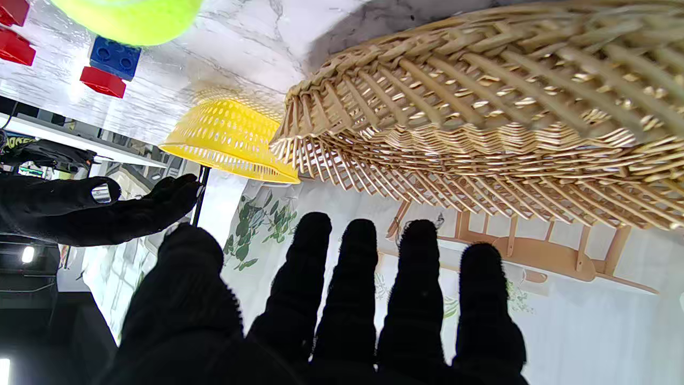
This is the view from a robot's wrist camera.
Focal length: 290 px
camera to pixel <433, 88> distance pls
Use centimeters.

13 centimeters.

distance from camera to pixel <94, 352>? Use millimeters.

3753 millimeters.

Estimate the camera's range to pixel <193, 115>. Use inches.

14 inches.

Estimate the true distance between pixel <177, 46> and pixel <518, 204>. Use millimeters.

342 millimeters.

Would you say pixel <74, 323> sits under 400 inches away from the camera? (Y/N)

Y.

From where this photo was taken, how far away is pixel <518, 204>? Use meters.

0.28 meters.

